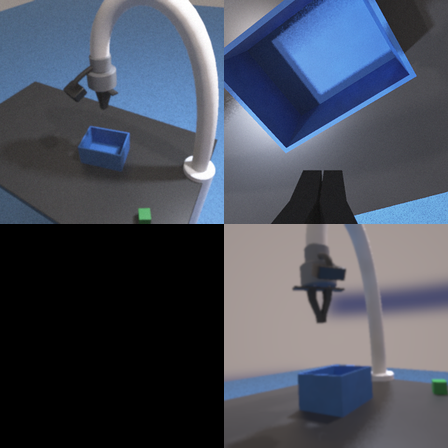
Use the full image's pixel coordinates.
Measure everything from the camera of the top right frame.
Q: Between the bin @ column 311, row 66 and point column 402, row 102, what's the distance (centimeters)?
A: Straight line: 11.5 centimeters.
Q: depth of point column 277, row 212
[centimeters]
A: It's about 36.2 centimeters away.
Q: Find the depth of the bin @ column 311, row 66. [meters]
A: I'd estimate 0.256 meters.
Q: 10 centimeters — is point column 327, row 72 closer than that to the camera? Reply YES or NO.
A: NO.
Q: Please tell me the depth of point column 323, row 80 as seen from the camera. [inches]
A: Depth: 10.3 inches.
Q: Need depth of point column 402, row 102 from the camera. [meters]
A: Roughly 0.270 meters from the viewpoint.
